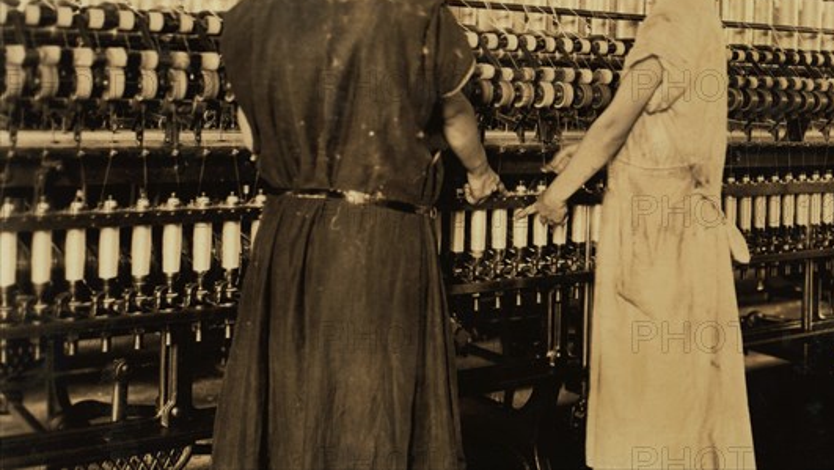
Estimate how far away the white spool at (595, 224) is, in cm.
359.2
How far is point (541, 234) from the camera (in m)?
3.486
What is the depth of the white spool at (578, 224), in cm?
359.0
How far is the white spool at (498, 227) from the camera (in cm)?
337.1
